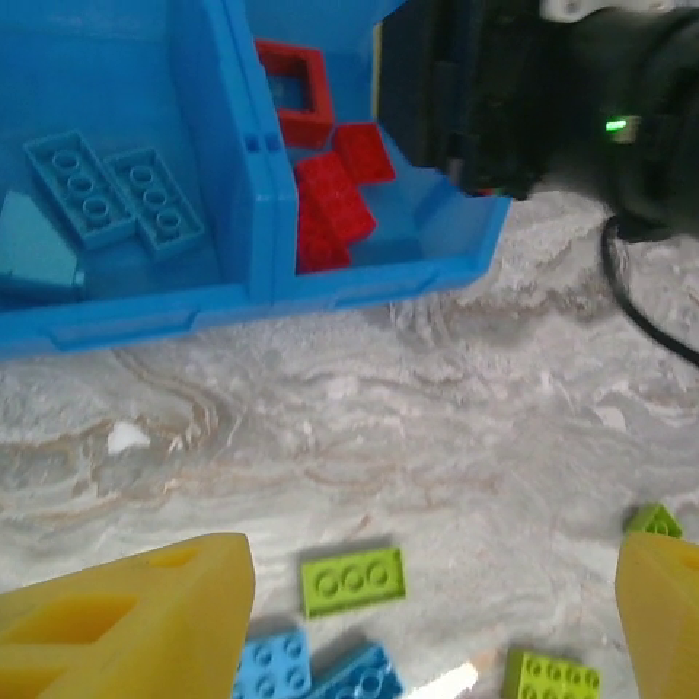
Q1. Work out how the tool tip must move in its own frame to touch the lime green lego @ (x=342, y=583). I need it in cm. Just the number. Use signs: + is right and up and forward.
A1. [-5.3, -20.1, 17.8]

Q2. Find the left/right offset of the lime green brick @ (x=654, y=520) relative to the tips of the gripper. I need it in cm. Just the number. Positive means right.
A2. 17.5

Q3. right shift needed to reach the blue bin @ (x=162, y=76)?
A3. no

